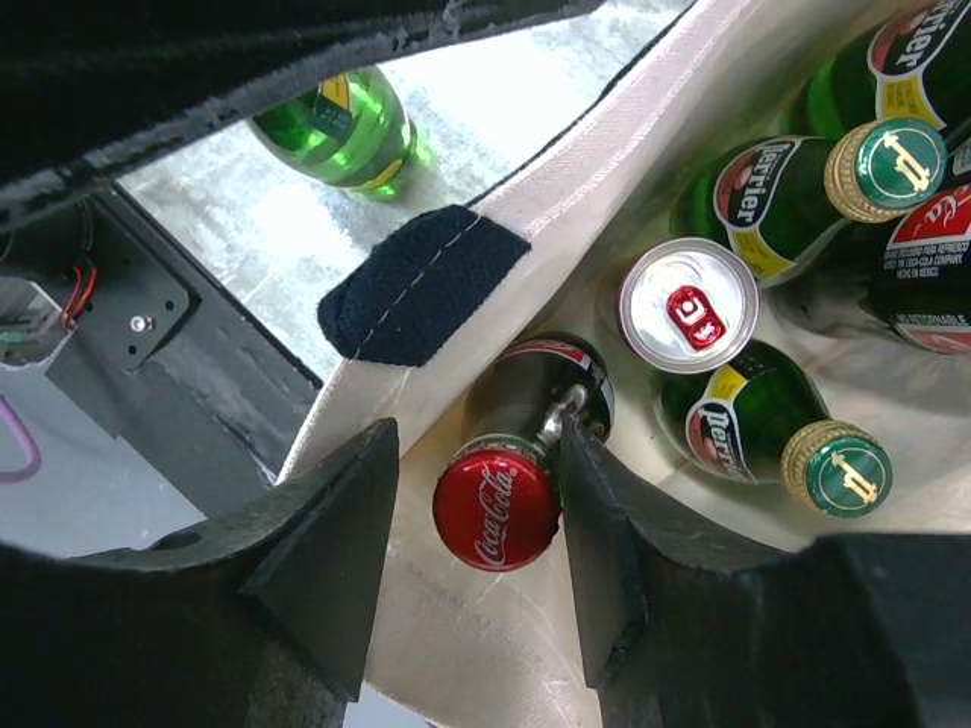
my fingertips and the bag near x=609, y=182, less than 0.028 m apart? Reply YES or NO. NO
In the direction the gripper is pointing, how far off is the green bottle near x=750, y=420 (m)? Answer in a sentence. Counting only the direction the gripper points, the green bottle near x=750, y=420 is ahead of the jaw tips by 0.046 m.
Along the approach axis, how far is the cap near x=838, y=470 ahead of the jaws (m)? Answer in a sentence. In the gripper's forward direction, the gap from the tips to the cap near x=838, y=470 measures 0.005 m.
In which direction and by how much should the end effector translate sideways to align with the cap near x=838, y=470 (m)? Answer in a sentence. To line the gripper up with the cap near x=838, y=470, it needs to move 0.105 m to the right.
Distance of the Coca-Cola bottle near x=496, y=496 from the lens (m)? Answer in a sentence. The depth at the Coca-Cola bottle near x=496, y=496 is 0.135 m.
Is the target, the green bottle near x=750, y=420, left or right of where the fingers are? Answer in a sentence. Horizontally, the green bottle near x=750, y=420 is offset from the gripper to the right.
